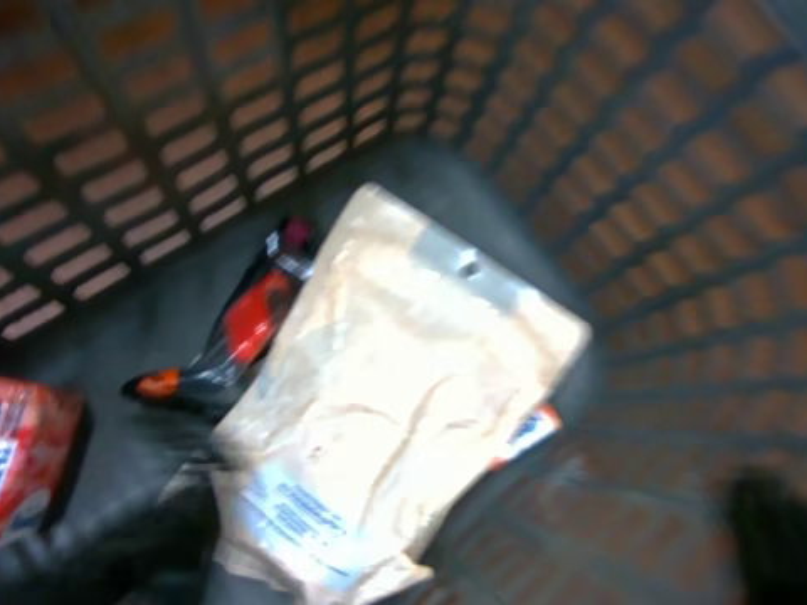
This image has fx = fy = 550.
- Where along the depth axis is the red carton at x=22, y=417, counting from the camera? No need to be exact.
- In camera coordinates, the red carton at x=22, y=417 has a depth of 24 centimeters.
- how far is the red carton at x=22, y=417 off the gripper centerline, left or right? No need to be exact.
- The side-to-side move that centers the gripper on the red carton at x=22, y=417 is 21 centimeters to the left.
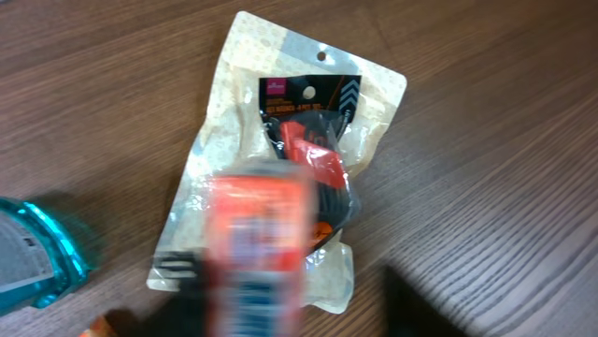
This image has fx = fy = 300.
- Where along the depth axis is the blue bottle at x=44, y=267, counting from the camera? No need to be exact.
- In camera coordinates, the blue bottle at x=44, y=267 has a depth of 16 centimeters.
- how far is the blue bottle at x=44, y=267 off the gripper centerline, left or right? No need to be exact.
- The side-to-side move that centers the gripper on the blue bottle at x=44, y=267 is 14 centimeters to the left.
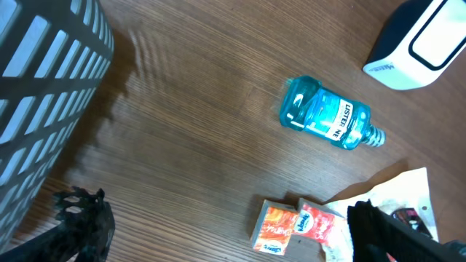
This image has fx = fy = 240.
- Where along the depth axis is the blue bottle at x=319, y=113, counting from the camera? No need to be exact.
- In camera coordinates, the blue bottle at x=319, y=113 has a depth of 33 centimeters.
- how far is the blue bottle at x=319, y=113 off the gripper centerline, left or right? No need to be exact.
- The side-to-side move that centers the gripper on the blue bottle at x=319, y=113 is 12 centimeters to the right.
